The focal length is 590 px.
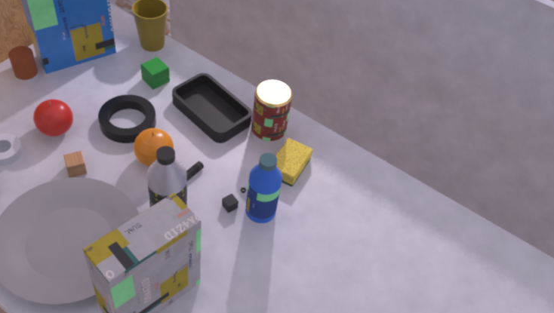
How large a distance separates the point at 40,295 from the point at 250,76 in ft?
3.057

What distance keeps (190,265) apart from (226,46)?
2.929ft

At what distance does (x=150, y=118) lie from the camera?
1.189m

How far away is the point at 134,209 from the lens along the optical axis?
104.8 cm

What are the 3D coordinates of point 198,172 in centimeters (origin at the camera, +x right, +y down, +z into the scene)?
(-15.3, 3.1, 113.8)

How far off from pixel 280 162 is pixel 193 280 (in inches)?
11.63

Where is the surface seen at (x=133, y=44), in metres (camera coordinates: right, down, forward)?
(-0.332, -0.259, 1.359)

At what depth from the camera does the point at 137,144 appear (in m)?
1.098

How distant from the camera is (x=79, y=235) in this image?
1.024m

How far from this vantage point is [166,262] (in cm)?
85.8

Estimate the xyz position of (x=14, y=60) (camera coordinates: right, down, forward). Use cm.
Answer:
(-54.2, -19.8, 120.8)

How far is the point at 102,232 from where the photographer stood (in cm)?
103.3

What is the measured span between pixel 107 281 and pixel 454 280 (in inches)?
23.96

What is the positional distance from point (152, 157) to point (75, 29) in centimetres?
35.5

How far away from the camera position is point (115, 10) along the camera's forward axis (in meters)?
1.432

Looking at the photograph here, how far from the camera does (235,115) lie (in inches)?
49.12

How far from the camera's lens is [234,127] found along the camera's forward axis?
3.906 feet

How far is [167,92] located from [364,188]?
0.470m
